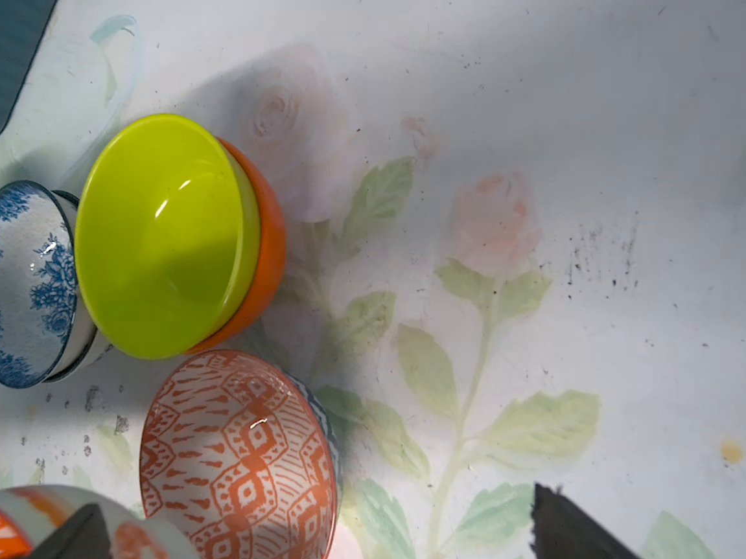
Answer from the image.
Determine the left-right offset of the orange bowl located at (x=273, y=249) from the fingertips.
My estimate is 2.1 cm left.
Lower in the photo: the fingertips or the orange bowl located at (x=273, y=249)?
In the photo, the fingertips appear lower than the orange bowl located at (x=273, y=249).
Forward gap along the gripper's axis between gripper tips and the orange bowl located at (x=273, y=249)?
Approx. 14.0 cm.
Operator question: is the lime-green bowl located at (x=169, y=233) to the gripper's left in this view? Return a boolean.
true
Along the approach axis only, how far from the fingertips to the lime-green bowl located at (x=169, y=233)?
About 18.0 cm along the axis.
